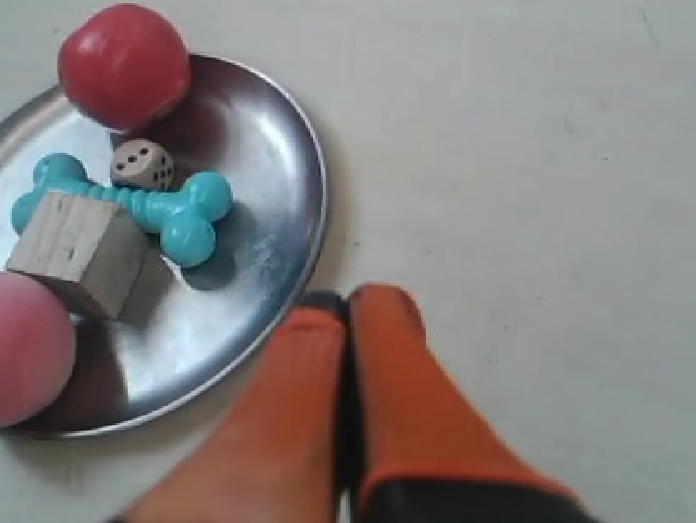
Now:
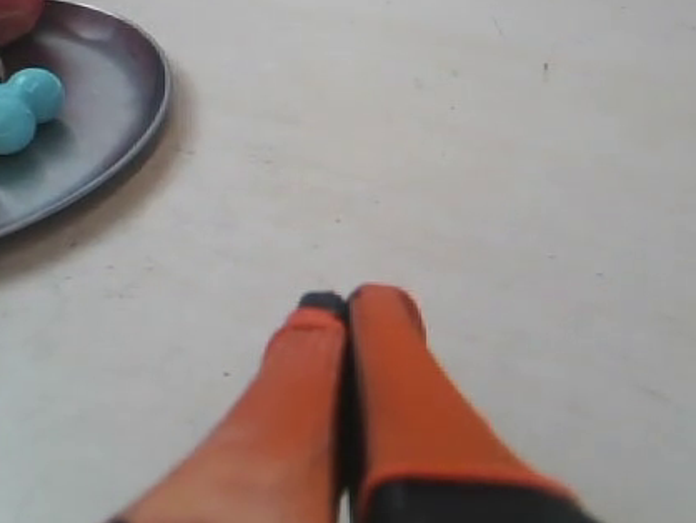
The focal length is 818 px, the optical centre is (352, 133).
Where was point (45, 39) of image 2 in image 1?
[198, 98]
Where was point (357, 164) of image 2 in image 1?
[515, 246]
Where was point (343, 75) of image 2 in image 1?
[488, 119]
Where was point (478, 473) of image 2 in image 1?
on the gripper
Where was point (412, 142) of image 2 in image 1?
[567, 211]
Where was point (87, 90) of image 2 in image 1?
[248, 168]
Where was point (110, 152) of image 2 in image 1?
[285, 254]
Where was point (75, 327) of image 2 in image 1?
hidden
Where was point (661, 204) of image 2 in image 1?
out of view
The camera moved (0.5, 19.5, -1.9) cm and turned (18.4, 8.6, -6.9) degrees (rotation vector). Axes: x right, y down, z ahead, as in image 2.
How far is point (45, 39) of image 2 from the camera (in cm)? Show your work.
Same point in image 1: (198, 98)
Lens distortion: small
Without the rotation = (198, 98) rotated by (-18.4, -8.6, 6.9) degrees = (46, 343)
Disparity in y = 343 - 39 = 304 px
Pixels from centre = 343 - 133 = 210 px
Depth = (focal length · move down - pixels from centre · move ahead) / disparity = (818 · 19.5 - 210 · (-1.9)) / 304 = (15951 - (-399)) / 304 = 16350 / 304 = 53.8 cm
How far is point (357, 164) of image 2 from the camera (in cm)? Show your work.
Same point in image 1: (515, 246)
Lens distortion: small
Without the rotation = (515, 246) rotated by (-18.4, -8.6, 6.9) degrees = (367, 545)
Disparity in y = 545 - 164 = 381 px
Pixels from centre = 545 - 133 = 412 px
Depth = (focal length · move down - pixels from centre · move ahead) / disparity = (818 · 19.5 - 412 · (-1.9)) / 381 = (15951 - (-782.8)) / 381 = 16733.8 / 381 = 43.9 cm
